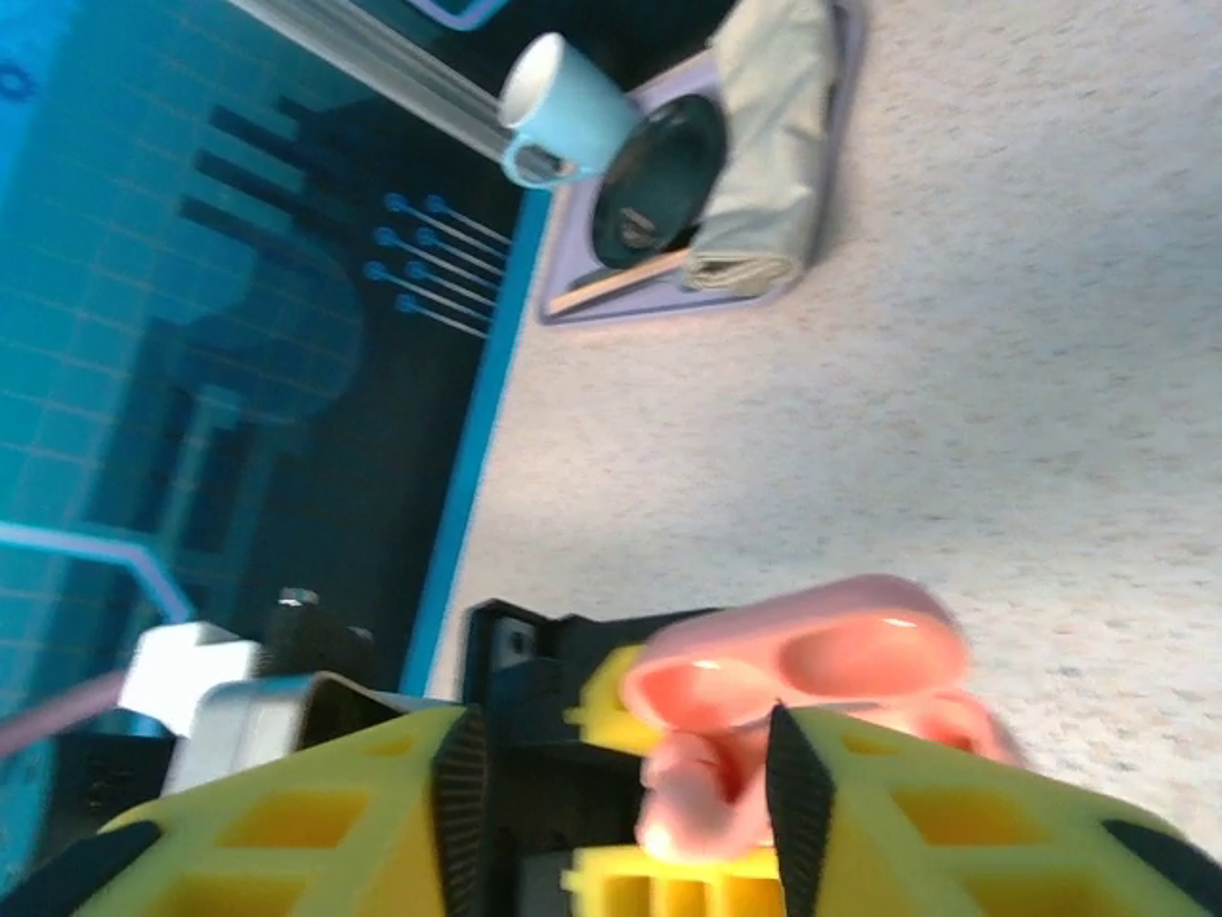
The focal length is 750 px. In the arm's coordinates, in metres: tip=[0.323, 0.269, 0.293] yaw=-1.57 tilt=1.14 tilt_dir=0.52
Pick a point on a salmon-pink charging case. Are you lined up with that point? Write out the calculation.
Salmon-pink charging case: pixel (867, 648)
Where the gripper would land if lowered vertically: (1206, 793)
Offset right in the picture ≈ 0.010 m, ignoring height (the point only appears left of the landing spot because of the viewpoint)
Offset up in the picture ≈ 0.016 m
Picture right, in the arm's axes = (cos(yaw), sin(yaw)) = (cos(-1.57), sin(-1.57)) = (0.001, -1.000)
Picture up, in the arm's axes = (-sin(yaw), cos(yaw)) = (1.000, 0.001)
Move = offset right × picture right + offset up × picture up = 0.010 × (0.001, -1.000) + 0.016 × (1.000, 0.001) = (0.016, -0.010) m
New position = tip + move = (0.323, 0.269) + (0.016, -0.010) = (0.339, 0.259) m
Distance to move = √(0.016² + (-0.010)²) = 0.019 m
Lined up (within 0.02 m)? 0.019 < 0.02, so yes
